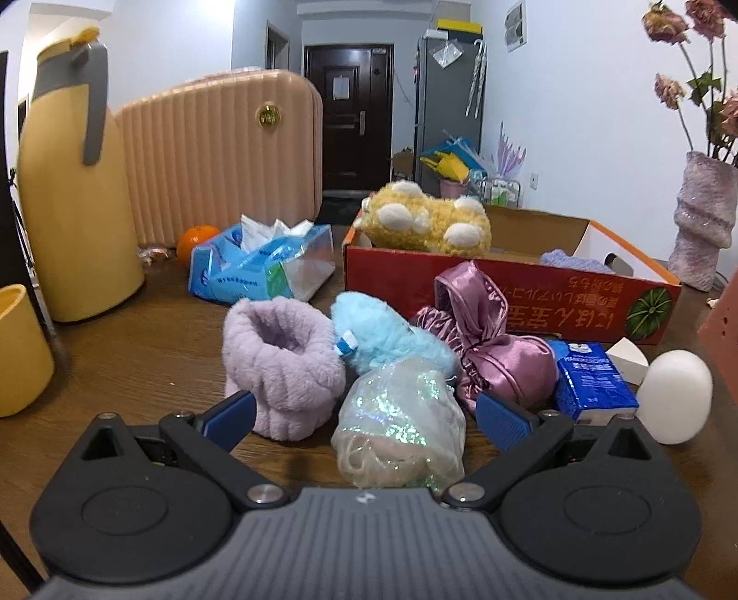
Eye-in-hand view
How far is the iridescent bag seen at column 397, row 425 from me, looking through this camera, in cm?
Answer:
12.9 centimetres
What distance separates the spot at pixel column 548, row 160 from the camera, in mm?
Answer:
1433 millimetres
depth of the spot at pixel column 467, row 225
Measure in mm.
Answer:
240 millimetres
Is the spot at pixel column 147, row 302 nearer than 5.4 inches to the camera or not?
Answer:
no
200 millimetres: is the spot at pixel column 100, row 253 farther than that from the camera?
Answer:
yes
